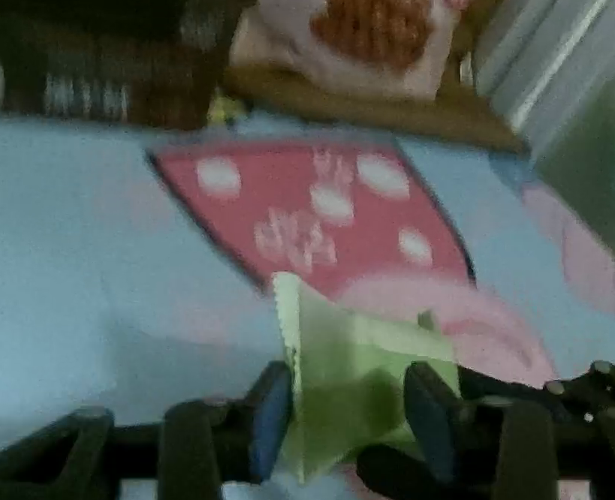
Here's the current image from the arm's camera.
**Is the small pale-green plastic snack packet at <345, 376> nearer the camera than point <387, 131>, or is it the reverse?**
the small pale-green plastic snack packet at <345, 376>

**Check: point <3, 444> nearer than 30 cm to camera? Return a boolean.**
true

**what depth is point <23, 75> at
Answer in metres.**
0.260 m

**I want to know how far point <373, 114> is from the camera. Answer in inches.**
17.3 in

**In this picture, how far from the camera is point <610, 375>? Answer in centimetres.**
19.2 cm

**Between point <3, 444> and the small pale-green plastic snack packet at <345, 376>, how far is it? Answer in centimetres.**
11.6 cm

